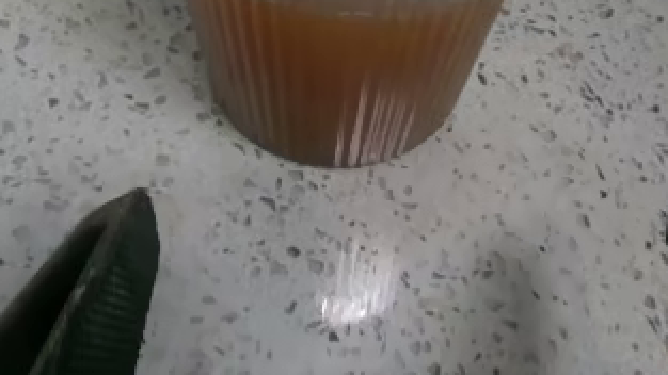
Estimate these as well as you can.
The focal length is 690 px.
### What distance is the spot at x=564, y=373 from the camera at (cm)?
It's 15.3 cm away.

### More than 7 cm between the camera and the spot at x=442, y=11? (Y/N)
Y

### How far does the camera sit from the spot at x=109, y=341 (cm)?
9.9 cm or so.

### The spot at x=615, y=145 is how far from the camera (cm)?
Roughly 18.4 cm.

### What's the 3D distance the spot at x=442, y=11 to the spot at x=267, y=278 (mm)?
Best guess: 72 mm.

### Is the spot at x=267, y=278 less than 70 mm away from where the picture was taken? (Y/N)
N

